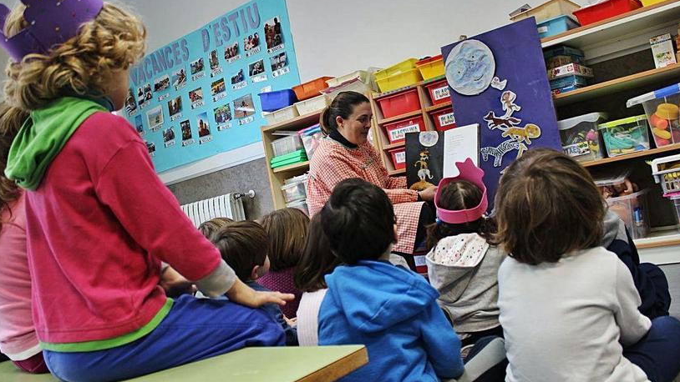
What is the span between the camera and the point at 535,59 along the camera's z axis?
303cm

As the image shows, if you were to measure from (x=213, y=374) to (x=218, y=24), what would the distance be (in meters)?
4.63

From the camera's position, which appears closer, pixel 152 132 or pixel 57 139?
pixel 57 139

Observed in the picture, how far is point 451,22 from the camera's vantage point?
3.84m

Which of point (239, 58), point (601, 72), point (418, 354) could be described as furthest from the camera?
point (239, 58)

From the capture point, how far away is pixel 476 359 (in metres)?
1.44

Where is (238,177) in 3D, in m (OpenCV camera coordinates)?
(-0.88, -0.12, 5.19)

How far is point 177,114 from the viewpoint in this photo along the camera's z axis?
5656mm

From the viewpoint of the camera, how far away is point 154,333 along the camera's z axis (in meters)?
1.05

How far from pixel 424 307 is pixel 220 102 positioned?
439 cm

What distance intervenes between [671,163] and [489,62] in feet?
3.32

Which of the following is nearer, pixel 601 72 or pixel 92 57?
pixel 92 57

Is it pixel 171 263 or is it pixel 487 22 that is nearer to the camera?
pixel 171 263

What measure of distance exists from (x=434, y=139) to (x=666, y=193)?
1.11 meters

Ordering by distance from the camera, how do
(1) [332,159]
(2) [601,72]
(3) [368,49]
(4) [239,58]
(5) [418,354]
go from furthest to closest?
1. (4) [239,58]
2. (3) [368,49]
3. (2) [601,72]
4. (1) [332,159]
5. (5) [418,354]

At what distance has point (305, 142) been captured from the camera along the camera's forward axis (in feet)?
13.8

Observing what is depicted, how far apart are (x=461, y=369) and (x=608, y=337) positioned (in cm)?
33

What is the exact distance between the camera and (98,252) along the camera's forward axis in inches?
40.6

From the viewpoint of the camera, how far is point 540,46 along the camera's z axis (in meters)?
3.02

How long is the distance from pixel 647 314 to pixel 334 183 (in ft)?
4.92

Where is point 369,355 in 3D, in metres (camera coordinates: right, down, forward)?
(0.06, 0.33, 1.21)

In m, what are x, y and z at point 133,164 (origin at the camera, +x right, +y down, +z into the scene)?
(-0.36, -0.05, 1.03)

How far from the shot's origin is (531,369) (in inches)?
47.3
